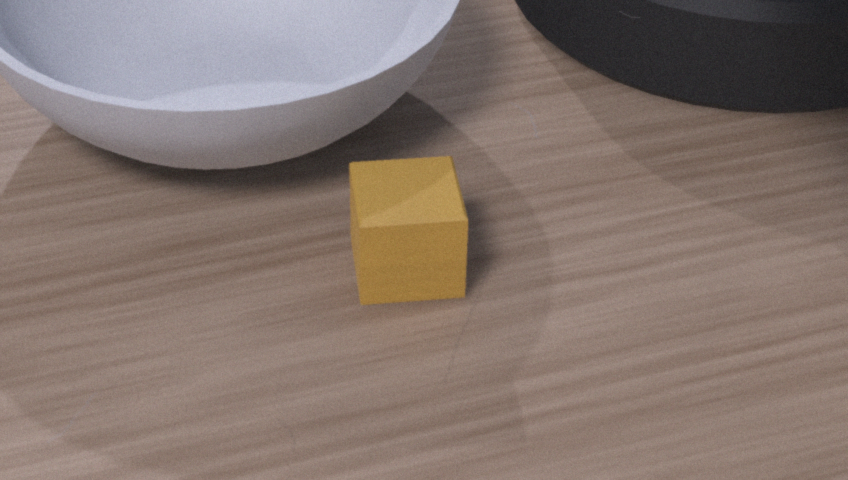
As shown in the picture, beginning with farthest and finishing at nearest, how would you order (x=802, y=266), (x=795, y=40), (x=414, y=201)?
(x=795, y=40) > (x=802, y=266) > (x=414, y=201)

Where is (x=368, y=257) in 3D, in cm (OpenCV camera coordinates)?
(-1.3, 0.4, 34.1)

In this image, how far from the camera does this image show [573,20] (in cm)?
42.3

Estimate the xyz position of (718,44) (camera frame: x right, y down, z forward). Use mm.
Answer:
(79, -52, 401)

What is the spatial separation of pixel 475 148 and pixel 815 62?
0.094 m

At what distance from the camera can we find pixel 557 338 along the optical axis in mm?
343

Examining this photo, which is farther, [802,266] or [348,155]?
[348,155]

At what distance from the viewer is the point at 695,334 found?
34.5 centimetres

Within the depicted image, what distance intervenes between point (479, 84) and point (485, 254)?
75 millimetres

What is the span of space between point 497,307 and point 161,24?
0.487 feet

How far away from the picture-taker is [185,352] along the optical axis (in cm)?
33.8

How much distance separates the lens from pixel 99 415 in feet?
1.057

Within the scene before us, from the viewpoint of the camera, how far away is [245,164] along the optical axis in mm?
371

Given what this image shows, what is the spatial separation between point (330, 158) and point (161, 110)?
0.214 ft

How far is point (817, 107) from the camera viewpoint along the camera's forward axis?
411 millimetres

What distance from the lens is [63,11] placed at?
420 mm

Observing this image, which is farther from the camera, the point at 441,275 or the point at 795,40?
the point at 795,40
